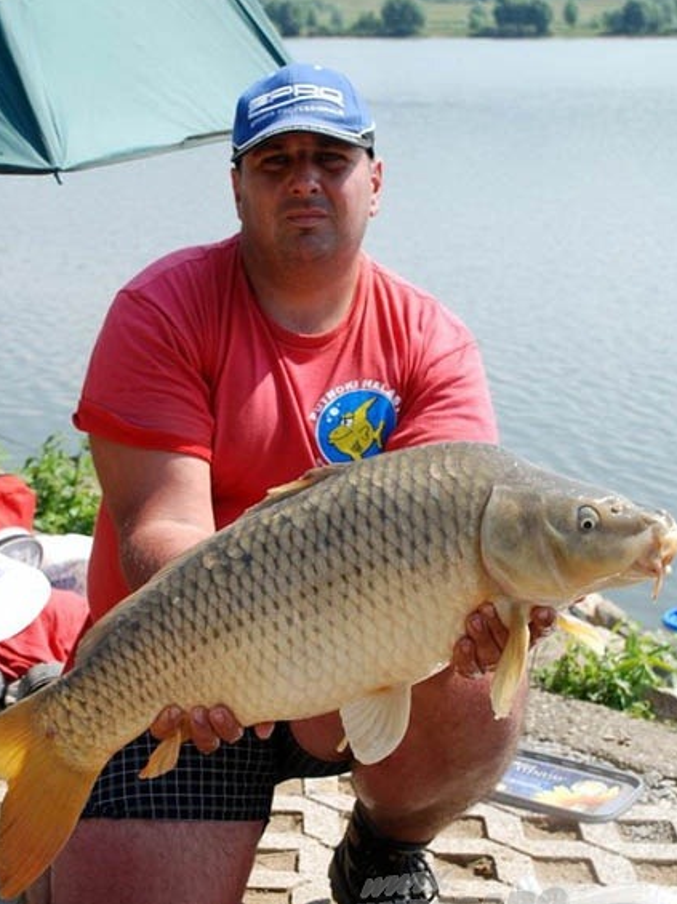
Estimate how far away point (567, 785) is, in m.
3.059
